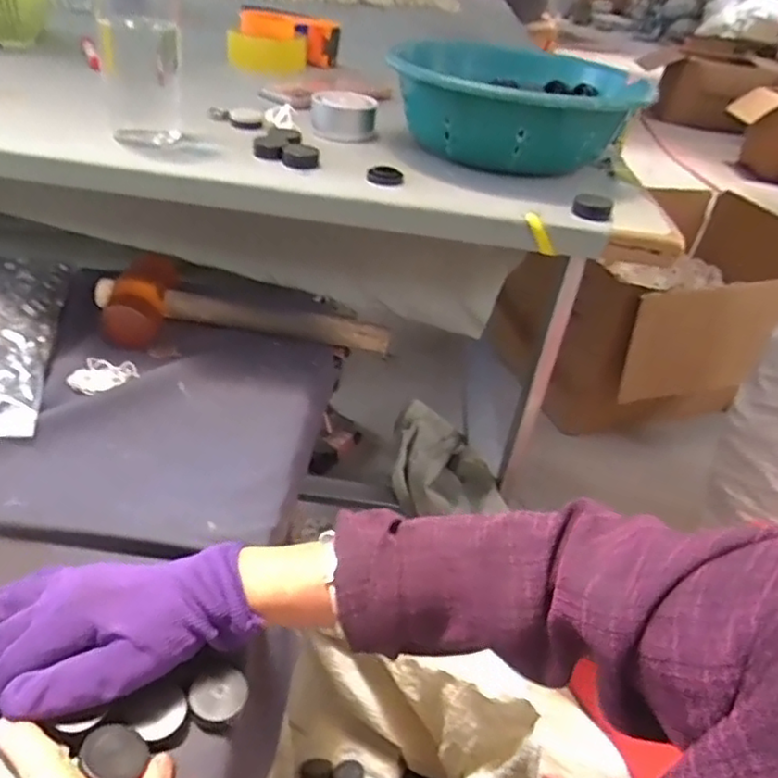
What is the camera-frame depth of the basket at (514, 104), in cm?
63.9
